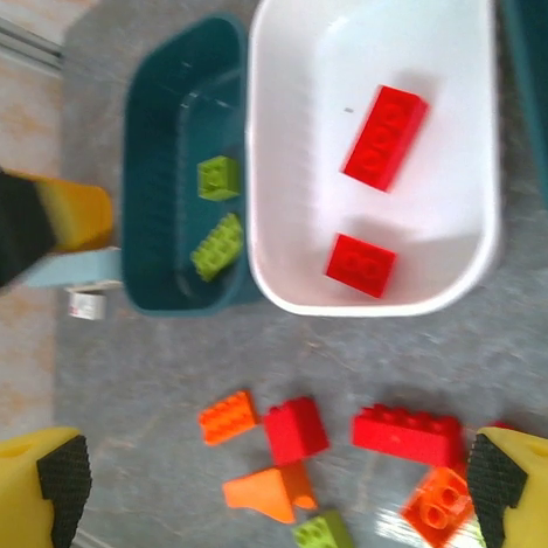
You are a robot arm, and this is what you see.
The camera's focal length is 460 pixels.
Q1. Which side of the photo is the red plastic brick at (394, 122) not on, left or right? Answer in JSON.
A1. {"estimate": "left"}

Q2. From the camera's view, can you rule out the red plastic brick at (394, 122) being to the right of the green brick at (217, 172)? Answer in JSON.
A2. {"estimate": "no"}

